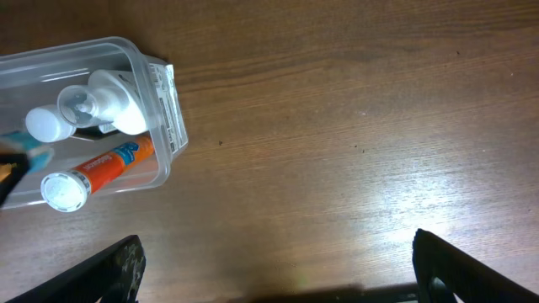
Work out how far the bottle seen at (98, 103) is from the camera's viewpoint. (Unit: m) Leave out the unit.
0.202

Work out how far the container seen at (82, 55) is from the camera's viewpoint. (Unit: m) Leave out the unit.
0.229

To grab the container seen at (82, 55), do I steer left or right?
left

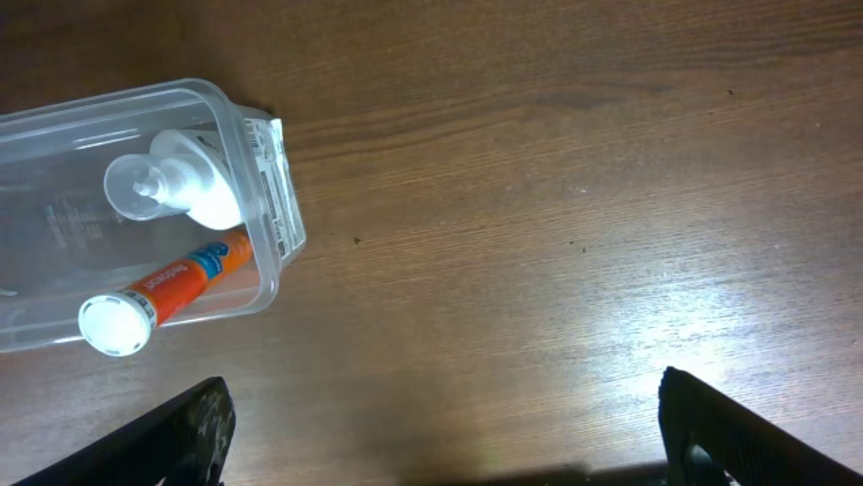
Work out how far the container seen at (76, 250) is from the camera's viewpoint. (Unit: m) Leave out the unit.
0.360

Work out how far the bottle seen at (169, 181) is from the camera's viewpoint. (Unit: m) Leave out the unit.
0.212

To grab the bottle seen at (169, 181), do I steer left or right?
left

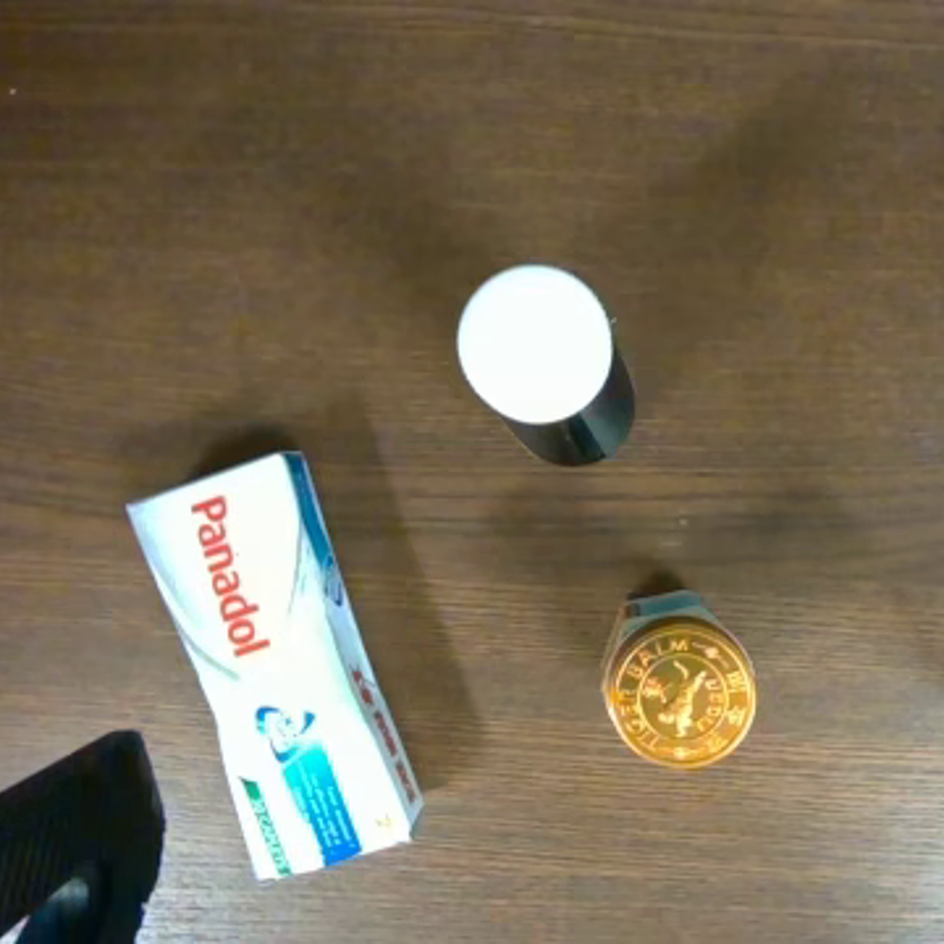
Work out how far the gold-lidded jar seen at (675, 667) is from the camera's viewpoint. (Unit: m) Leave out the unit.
0.223

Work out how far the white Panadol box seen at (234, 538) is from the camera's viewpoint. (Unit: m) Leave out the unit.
0.249

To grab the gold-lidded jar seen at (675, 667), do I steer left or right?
right

